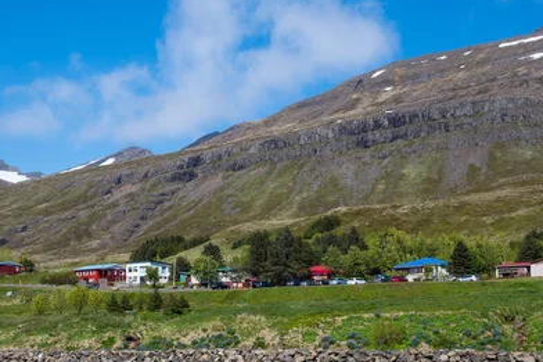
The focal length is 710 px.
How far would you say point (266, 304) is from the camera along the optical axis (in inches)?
3005

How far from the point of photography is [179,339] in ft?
202

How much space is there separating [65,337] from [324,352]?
89.3ft

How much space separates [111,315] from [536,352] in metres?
44.2

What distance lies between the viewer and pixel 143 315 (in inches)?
2914

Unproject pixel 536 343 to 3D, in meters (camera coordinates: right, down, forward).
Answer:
(19.21, 11.80, 52.55)

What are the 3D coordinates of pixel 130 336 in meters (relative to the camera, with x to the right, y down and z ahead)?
(-12.79, 14.13, 63.72)

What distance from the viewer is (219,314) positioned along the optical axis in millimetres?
68282

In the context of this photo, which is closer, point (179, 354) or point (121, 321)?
point (179, 354)

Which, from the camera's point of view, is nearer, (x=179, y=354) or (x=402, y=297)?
(x=179, y=354)

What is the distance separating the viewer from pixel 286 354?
5286cm

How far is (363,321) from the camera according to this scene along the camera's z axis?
6054cm

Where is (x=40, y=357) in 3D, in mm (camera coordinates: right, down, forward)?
(-19629, 14980, 59054)

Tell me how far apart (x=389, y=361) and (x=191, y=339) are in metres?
19.3

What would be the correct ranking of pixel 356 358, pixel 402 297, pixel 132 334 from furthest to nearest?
pixel 402 297 > pixel 132 334 > pixel 356 358

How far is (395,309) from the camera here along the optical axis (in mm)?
64964

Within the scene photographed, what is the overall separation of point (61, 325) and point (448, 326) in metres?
37.6

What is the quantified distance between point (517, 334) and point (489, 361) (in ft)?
32.5

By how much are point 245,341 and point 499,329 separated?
20024 mm

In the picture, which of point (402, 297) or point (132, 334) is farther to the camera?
point (402, 297)

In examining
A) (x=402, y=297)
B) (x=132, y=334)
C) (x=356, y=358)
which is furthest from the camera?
(x=402, y=297)

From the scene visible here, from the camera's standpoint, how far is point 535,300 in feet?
221

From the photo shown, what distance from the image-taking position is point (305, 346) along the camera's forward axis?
56340mm
